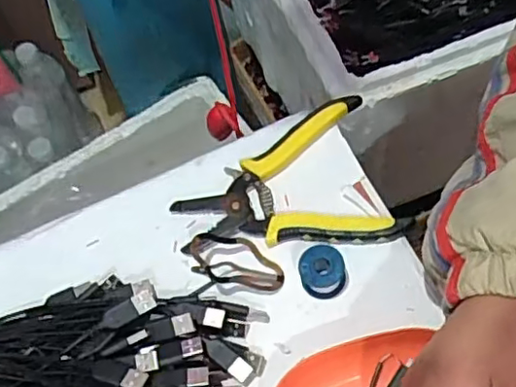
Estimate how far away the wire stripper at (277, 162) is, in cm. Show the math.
Opposite edges: (170, 207), (417, 222)
Real span: about 18.1 cm
Apparent span = sqrt((417 - 170)^2 + (222 - 207)^2) = 247 px
Focal length: about 620 px
Depth = focal length * real span / apparent span = 620 * 18.1 / 247 = 45.4 cm
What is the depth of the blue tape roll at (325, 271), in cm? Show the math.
Opposite edges: (322, 243), (322, 300)
Real span: about 3.9 cm
Apparent span = 300 - 243 = 57 px
Depth = focal length * real span / apparent span = 620 * 3.9 / 57 = 42.4 cm
